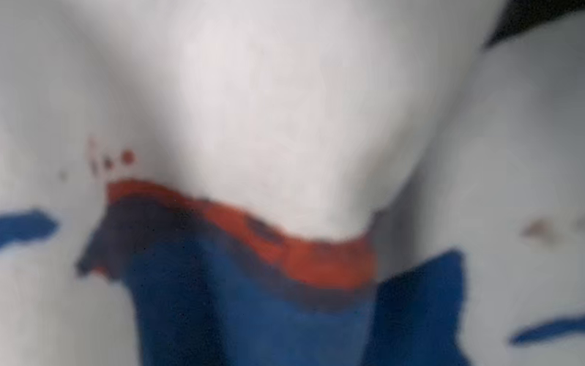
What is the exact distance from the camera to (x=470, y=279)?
82 millimetres

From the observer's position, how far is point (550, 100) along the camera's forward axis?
83 mm

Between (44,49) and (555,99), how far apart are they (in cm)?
6.8

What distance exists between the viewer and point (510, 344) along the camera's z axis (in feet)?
0.27

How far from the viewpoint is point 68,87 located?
0.05 m

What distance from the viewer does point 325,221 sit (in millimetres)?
61

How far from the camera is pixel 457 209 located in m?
0.08

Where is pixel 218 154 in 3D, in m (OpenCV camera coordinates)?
(-0.009, -0.003, 0.059)

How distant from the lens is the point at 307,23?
57mm

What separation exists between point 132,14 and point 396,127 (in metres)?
0.03

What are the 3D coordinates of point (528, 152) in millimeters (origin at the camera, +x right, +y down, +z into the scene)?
(30, -3, 82)

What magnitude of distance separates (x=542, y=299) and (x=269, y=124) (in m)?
0.05

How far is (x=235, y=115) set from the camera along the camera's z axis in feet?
0.19

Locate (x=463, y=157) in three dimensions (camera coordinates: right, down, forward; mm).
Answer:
(22, -2, 81)

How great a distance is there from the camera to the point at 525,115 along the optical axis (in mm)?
83
